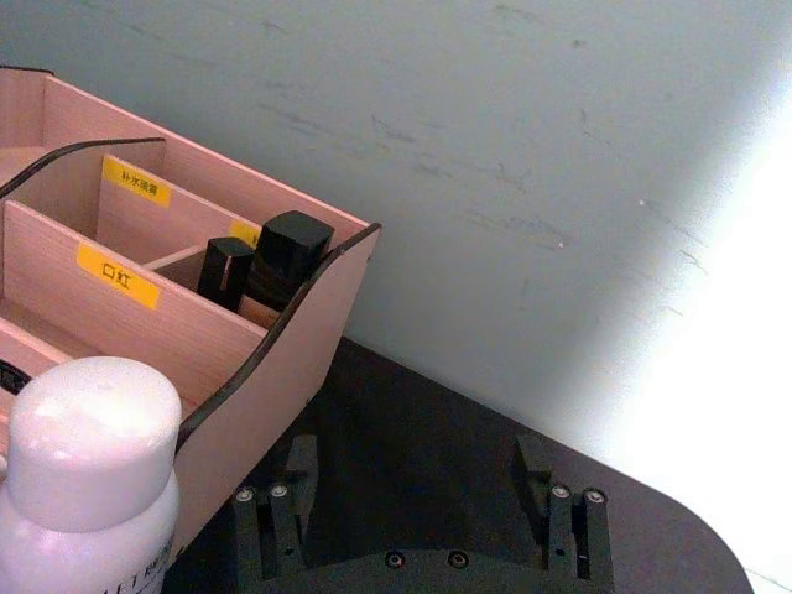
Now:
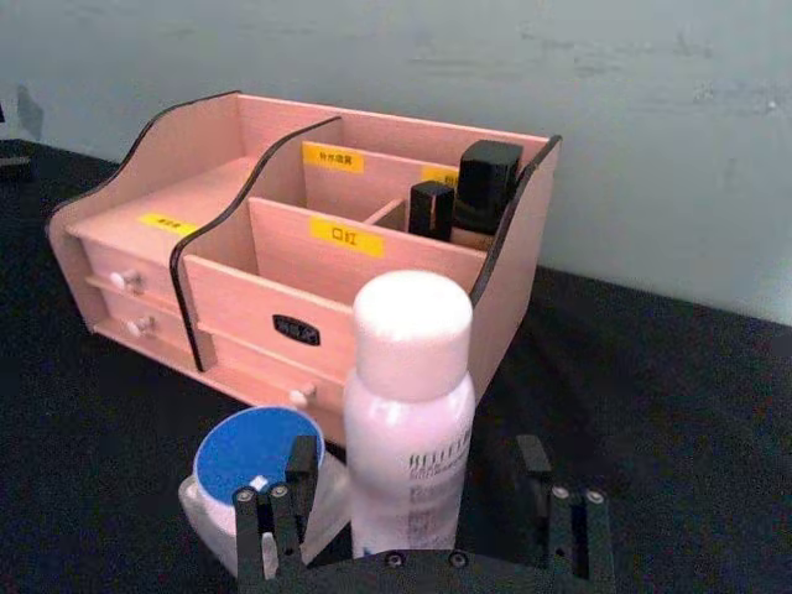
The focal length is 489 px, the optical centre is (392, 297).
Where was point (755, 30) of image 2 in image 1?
[556, 180]
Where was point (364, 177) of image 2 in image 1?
[167, 212]
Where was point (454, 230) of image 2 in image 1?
[244, 298]
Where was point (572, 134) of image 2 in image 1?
[399, 221]
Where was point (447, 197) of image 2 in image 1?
[245, 260]
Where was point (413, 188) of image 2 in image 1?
[211, 242]
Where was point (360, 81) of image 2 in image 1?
[206, 107]
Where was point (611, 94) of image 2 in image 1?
[440, 196]
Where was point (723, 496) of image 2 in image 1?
out of view
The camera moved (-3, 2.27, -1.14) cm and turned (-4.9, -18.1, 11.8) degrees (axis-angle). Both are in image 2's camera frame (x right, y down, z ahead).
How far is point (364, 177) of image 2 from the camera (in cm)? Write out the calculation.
In image 1: (167, 212)
Lens distortion: small
With the camera's turn undone = (167, 212) rotated by (4.9, 18.1, -11.8) degrees = (317, 207)
Parallax in x = 317 - 364 = -47 px
Pixels from centre = 317 - 392 = -75 px
Depth = (focal length · move right - pixels from centre · move ahead) / parallax = (489 · (-3) - (-75) · (-1.14)) / (-47) = (-1467 - 85.5) / (-47) = -1552.5 / (-47) = 33.0 cm
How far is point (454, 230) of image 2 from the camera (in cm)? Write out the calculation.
In image 1: (244, 298)
Lens distortion: small
With the camera's turn undone = (244, 298) rotated by (4.9, 18.1, -11.8) degrees = (401, 270)
Parallax in x = 401 - 454 = -53 px
Pixels from centre = 401 - 392 = 9 px
Depth = (focal length · move right - pixels from centre · move ahead) / parallax = (489 · (-3) - 9 · (-1.14)) / (-53) = (-1467 - (-10.26)) / (-53) = -1456.74 / (-53) = 27.5 cm
